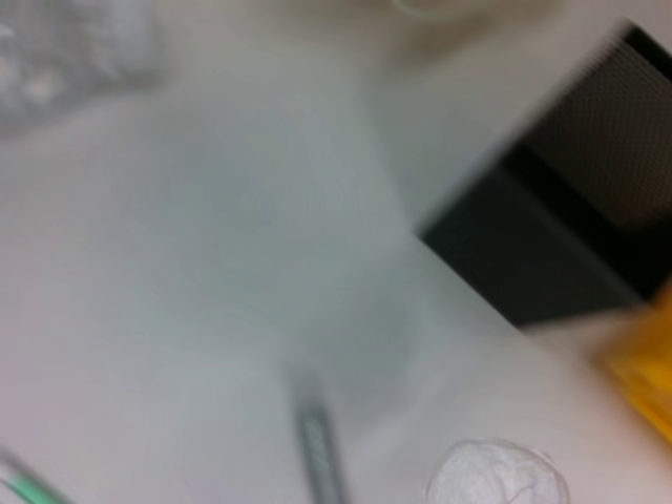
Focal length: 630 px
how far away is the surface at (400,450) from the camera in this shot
roughly 11.2 inches
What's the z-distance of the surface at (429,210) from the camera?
roughly 12.1 inches
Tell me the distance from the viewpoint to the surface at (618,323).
roughly 12.2 inches
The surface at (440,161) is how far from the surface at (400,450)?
roughly 5.5 inches
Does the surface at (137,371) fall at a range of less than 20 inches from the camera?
yep
